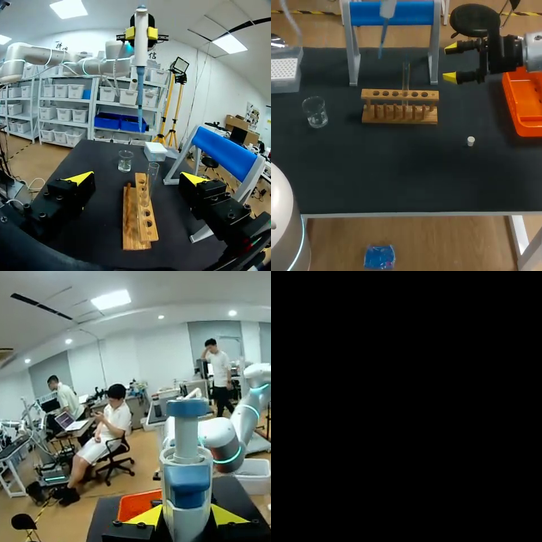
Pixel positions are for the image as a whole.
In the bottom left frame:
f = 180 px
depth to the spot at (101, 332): 4.46 metres
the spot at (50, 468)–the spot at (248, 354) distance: 5.93 metres
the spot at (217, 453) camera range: 0.44 metres
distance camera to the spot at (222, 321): 4.74 metres
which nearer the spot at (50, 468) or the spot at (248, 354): the spot at (50, 468)
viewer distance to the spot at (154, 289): 2.60 metres
